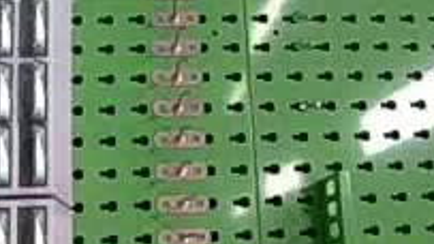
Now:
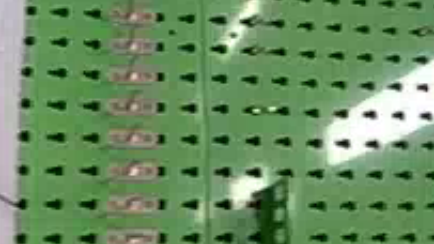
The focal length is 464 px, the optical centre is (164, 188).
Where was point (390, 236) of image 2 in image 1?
out of view
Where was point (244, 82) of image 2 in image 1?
[289, 78]
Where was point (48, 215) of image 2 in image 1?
[103, 217]
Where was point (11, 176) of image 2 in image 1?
[68, 181]
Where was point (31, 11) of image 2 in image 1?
[77, 21]
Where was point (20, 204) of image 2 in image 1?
[76, 208]
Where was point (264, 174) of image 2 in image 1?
[313, 169]
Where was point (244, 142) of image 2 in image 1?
[291, 138]
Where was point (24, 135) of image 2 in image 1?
[77, 141]
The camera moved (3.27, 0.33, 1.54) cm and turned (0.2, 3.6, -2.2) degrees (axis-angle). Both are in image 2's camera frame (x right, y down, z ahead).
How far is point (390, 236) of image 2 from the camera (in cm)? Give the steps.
In image 1: out of view, so can't triangulate
Depth ≈ 71.9 cm
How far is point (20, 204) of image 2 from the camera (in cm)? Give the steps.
In image 1: (76, 208)
Lens distortion: small
With the camera's turn undone = (76, 208) rotated by (-0.2, -3.6, 2.2) degrees = (45, 206)
Parallax in x = 45 − 20 = 25 px
Pixels from centre = 45 − 164 = -119 px
Depth = (focal length × move right − pixels from centre × move ahead) ÷ parallax = (464 × 3.27 − (-119) × 1.54) ÷ 25 = (1517.28 − (-183.26)) ÷ 25 = 1700.54 ÷ 25 = 68.0 cm
